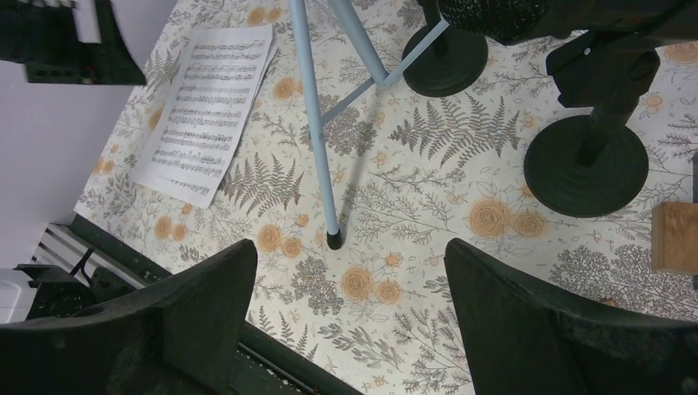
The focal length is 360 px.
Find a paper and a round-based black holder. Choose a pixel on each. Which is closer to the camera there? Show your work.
Paper: at (190, 147), depth ≈ 60.9 cm
Round-based black holder: at (583, 191), depth ≈ 35.3 cm
Comparison: 35.3 < 60.9
Closer: round-based black holder
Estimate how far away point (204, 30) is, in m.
0.684
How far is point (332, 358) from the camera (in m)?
0.423
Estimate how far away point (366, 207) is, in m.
0.455
